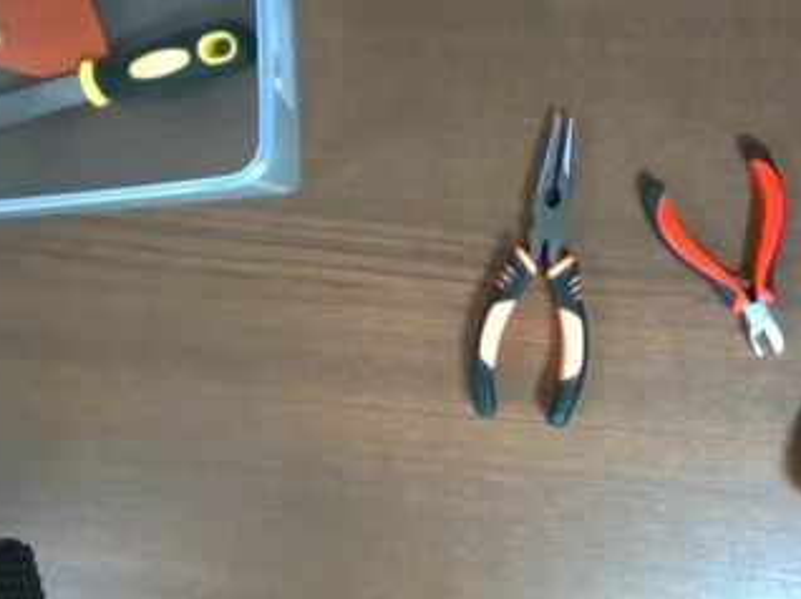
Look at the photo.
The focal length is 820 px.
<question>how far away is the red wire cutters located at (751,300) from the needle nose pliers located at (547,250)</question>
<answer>11.2 centimeters.</answer>
